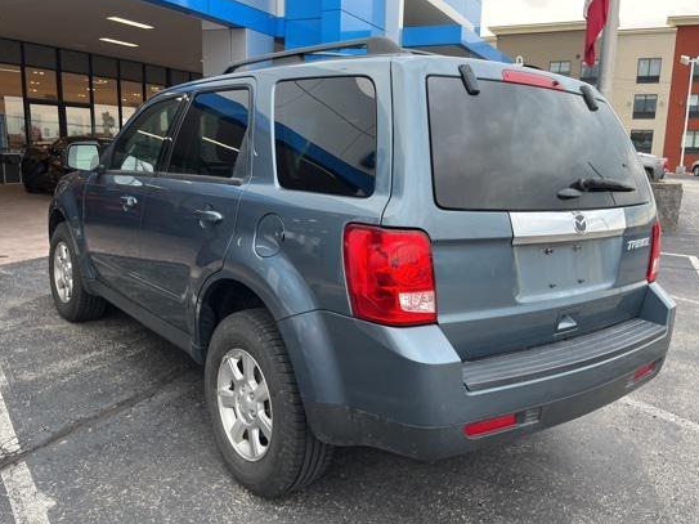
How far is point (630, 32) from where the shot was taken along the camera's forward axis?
50455 mm

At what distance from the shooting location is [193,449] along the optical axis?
3.21 m

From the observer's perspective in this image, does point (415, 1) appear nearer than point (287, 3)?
No

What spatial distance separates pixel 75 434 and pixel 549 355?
244 centimetres

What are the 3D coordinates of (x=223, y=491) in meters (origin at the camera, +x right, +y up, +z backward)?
(-0.57, -1.04, -2.86)

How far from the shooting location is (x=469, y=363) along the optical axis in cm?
237

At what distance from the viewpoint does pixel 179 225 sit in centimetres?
332

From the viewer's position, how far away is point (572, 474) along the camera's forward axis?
3129 mm

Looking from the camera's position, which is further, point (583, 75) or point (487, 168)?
point (583, 75)

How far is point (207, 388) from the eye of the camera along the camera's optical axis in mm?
3071

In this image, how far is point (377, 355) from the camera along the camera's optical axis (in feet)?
7.32

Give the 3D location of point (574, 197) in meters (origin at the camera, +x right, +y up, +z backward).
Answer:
(0.94, 0.27, -2.62)

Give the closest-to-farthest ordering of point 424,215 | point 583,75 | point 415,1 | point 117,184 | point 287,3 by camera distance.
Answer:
1. point 424,215
2. point 117,184
3. point 287,3
4. point 415,1
5. point 583,75

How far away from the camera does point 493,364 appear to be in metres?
2.40

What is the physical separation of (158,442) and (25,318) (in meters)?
2.66

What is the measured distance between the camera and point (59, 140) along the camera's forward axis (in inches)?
589

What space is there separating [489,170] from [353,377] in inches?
37.3

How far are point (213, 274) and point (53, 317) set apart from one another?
3.01 metres

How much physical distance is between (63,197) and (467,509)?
3825 mm

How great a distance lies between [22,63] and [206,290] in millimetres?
18672

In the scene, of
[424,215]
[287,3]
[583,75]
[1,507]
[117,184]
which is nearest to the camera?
[424,215]

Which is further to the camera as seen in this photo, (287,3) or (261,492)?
(287,3)

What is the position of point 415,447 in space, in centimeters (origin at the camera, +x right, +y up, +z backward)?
(23, -66, -225)
